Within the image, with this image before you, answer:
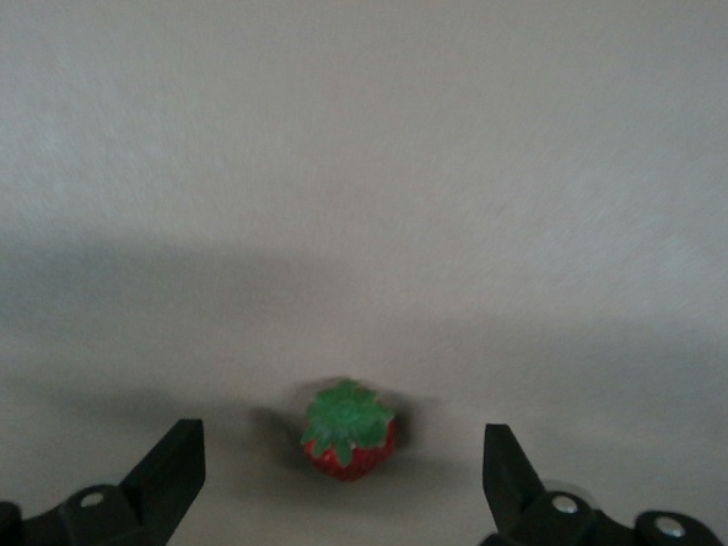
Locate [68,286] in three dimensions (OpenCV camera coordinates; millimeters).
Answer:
(-107, 5, 173)

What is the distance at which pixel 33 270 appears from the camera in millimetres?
172

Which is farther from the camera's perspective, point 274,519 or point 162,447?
point 274,519

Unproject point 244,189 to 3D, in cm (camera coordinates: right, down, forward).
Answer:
(-4.3, -3.0, 17.2)

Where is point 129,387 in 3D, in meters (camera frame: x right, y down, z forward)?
(-0.086, 0.042, 0.175)

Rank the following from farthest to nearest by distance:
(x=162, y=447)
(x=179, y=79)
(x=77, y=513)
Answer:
(x=179, y=79)
(x=162, y=447)
(x=77, y=513)

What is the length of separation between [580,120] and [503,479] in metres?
0.128

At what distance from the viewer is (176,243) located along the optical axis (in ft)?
0.567

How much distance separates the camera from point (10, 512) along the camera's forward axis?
0.330 ft

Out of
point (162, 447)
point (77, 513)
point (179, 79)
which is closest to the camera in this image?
point (77, 513)

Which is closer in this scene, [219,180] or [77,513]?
[77,513]

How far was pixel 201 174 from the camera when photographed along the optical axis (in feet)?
0.564

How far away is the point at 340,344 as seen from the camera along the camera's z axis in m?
0.175

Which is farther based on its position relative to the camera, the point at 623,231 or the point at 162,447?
the point at 623,231

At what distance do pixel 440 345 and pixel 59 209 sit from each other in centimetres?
14.6

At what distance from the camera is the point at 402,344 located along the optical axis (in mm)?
176

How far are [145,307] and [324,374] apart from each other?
6.9cm

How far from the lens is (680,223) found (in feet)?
0.575

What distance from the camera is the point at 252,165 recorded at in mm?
172

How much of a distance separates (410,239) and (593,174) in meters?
0.072

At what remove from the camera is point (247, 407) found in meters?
0.176

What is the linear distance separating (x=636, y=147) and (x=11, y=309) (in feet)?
0.775

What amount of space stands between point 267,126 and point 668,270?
159mm
